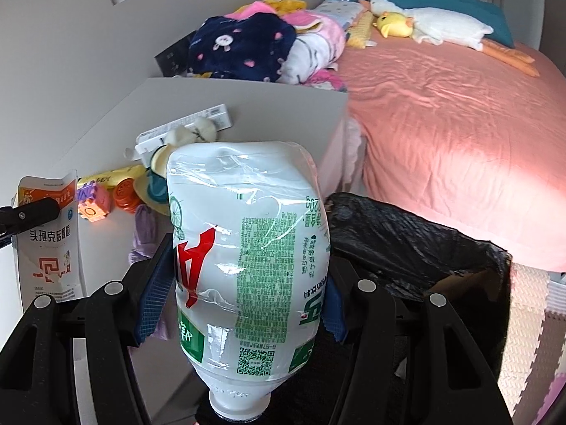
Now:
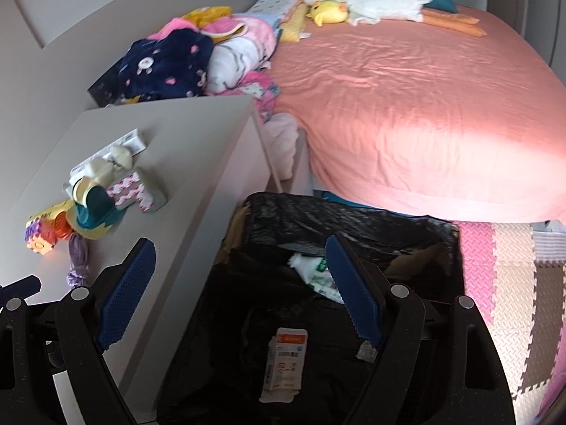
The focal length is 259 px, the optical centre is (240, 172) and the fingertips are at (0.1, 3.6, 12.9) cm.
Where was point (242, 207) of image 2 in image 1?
[325, 205]
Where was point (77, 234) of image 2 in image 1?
[146, 207]
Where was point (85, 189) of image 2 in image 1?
[166, 158]
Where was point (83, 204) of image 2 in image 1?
[161, 174]
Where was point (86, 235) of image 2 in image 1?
[158, 209]
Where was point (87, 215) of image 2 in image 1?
[164, 188]
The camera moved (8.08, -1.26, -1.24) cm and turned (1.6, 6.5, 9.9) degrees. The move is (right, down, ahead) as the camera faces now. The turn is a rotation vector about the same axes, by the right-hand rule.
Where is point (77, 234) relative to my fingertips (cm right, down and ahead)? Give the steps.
Match in image 1: (146, 207)
Lens distortion: too large to triangulate
Depth ~ 27.9 cm
Right of the camera ~ -21.2 cm
Down from the camera ~ 8.1 cm
Offset = (right, down, depth) - fingertips = (-21.2, 8.1, 27.9) - (0.1, 3.6, 12.9) = (-21.3, 4.5, 15.0) cm
Between the fingers? no
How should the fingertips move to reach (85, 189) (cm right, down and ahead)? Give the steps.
Match in image 1: (166, 158)
Lens distortion: too large to triangulate
Depth ~ 27.9 cm
Right of the camera ~ -19.3 cm
Down from the camera ~ 2.2 cm
Offset = (right, down, depth) - fingertips = (-19.3, 2.2, 27.9) - (0.1, 3.6, 12.9) = (-19.4, -1.4, 15.0) cm
Between the fingers? no
